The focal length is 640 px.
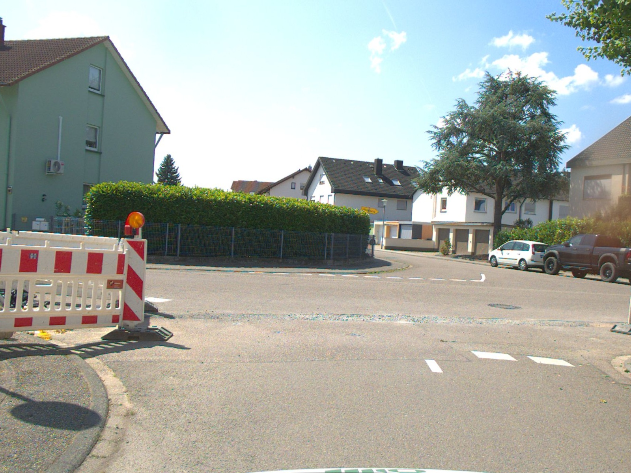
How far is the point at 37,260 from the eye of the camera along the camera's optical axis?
24.7 ft

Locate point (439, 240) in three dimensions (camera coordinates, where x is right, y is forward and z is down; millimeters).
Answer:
(11429, 58473, 345)

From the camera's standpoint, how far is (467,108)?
44.5 metres

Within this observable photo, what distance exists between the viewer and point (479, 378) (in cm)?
681

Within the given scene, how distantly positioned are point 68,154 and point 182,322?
2314cm

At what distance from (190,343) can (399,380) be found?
2.93 m

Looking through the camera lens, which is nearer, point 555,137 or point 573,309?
point 573,309

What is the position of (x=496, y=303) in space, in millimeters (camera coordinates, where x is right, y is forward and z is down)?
(4139, 14411, 1454)

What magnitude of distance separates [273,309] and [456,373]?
4.97m

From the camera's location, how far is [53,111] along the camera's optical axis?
2899cm

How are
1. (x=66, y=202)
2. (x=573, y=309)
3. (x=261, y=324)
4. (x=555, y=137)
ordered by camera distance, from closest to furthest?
(x=261, y=324) → (x=573, y=309) → (x=66, y=202) → (x=555, y=137)

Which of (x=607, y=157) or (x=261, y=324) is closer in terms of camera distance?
(x=261, y=324)

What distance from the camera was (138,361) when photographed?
7.13 m

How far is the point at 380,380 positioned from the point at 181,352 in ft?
8.49

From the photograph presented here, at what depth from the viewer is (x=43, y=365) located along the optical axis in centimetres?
713

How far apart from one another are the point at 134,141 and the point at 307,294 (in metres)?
24.0

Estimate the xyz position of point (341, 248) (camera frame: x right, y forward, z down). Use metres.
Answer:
(1.14, 28.11, 0.53)

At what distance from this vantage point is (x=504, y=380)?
6.72m

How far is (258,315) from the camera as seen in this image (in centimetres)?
1053

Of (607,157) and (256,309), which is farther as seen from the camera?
(607,157)

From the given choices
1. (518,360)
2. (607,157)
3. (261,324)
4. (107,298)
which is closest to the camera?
(518,360)

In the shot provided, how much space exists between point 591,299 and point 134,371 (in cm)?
1279

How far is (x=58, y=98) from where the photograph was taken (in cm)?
2929
